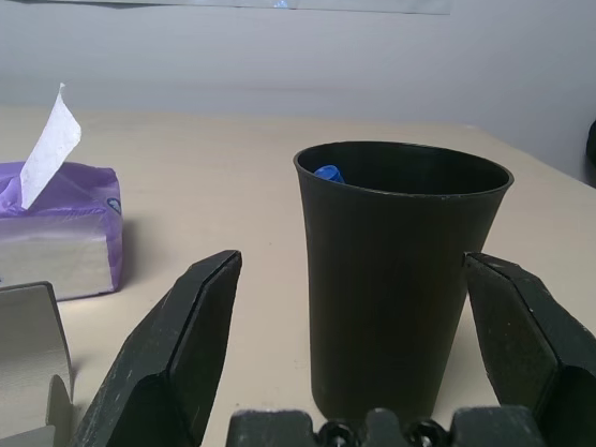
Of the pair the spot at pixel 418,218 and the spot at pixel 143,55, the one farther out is the spot at pixel 143,55.
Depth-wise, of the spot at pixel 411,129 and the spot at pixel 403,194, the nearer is the spot at pixel 403,194.
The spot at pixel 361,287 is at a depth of 14.9 centimetres.
